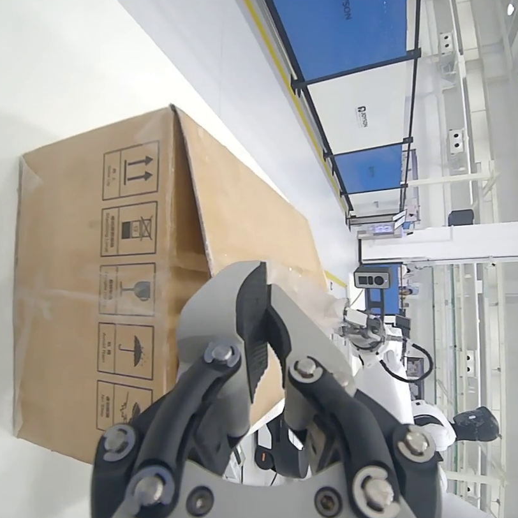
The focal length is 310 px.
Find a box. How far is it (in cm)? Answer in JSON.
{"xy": [131, 210], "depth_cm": 19.1}
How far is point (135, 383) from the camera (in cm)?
18.5
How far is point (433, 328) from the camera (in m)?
5.976
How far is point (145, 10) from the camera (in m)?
1.168
